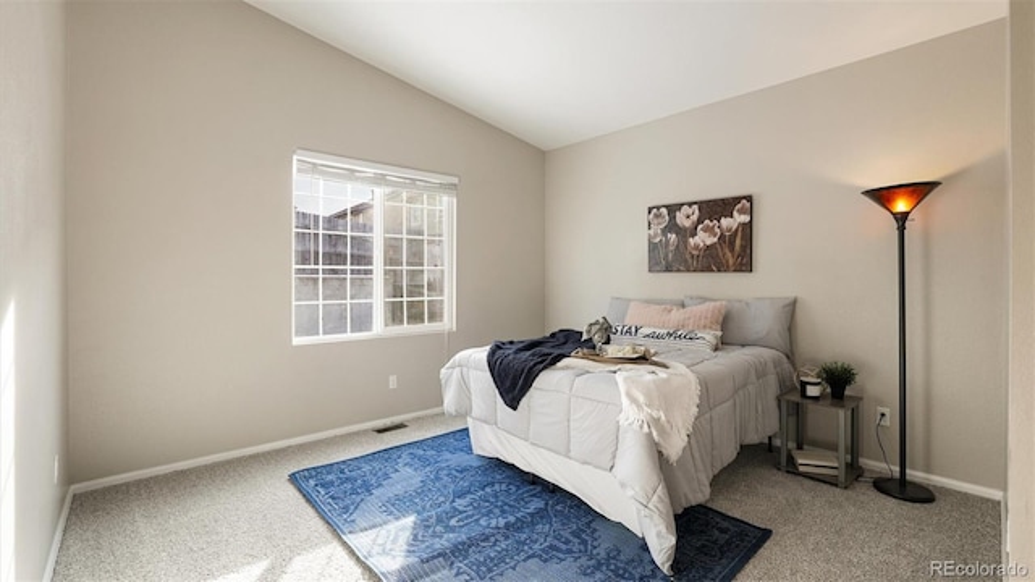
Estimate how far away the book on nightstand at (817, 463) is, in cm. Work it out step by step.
Opposite edges: (792, 458), (838, 462)
Physical span ≈ 27.5 cm
Apparent span = √((838 - 792)² + (462 - 458)²) = 46 px
Focal length ≈ 470 px
Depth = focal length × physical span / apparent span = 470 × 27.5 / 46 = 281.0 cm
